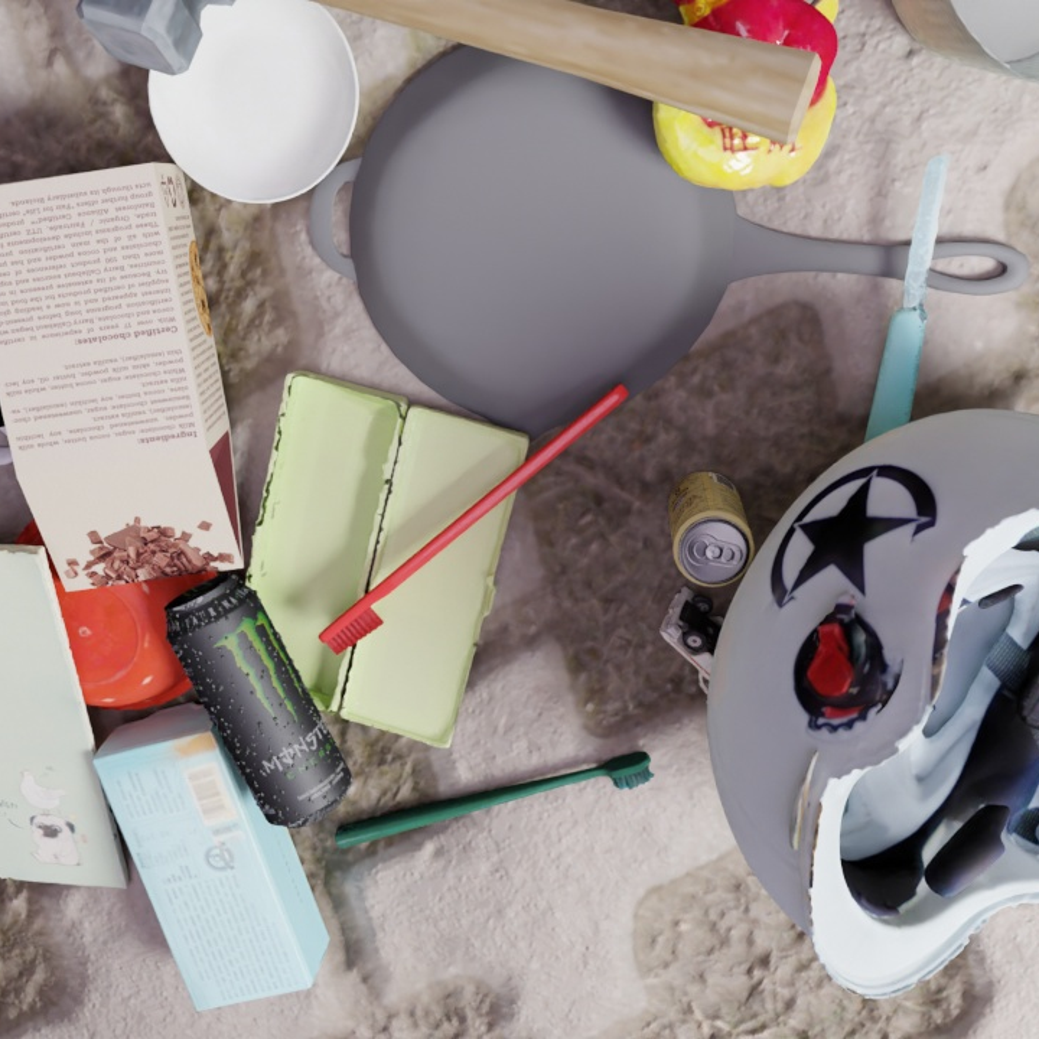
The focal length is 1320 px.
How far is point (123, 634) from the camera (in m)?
0.710
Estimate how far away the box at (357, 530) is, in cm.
71.6
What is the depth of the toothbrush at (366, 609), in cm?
68.4
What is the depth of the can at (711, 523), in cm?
66.3
